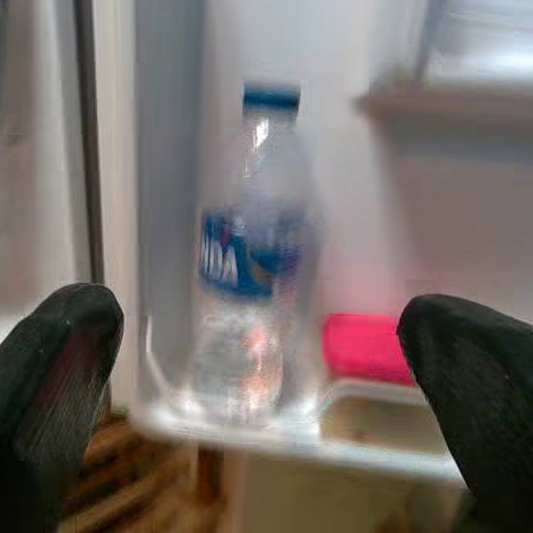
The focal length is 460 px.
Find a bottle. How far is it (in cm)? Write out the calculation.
Location: (255, 249)
Opposite edges: (242, 422), (267, 87)
Apparent span = √((267 - 242)² + (422 - 87)²) = 336 px
Real span ≈ 19.1 cm
Distance = focal length × real span / apparent span = 460 × 19.1 / 336 = 26.1 cm
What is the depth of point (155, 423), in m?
0.272
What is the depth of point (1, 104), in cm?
35.7
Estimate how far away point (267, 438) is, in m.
0.276
